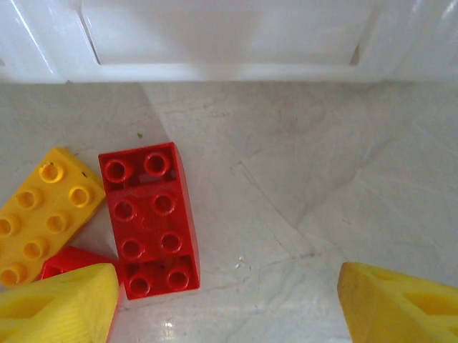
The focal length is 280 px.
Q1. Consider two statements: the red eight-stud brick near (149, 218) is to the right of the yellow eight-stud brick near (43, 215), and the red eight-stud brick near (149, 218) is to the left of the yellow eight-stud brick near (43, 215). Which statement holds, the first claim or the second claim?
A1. the first claim

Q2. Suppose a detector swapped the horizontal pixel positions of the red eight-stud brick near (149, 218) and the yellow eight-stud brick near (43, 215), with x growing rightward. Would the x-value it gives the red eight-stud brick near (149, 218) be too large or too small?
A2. too small

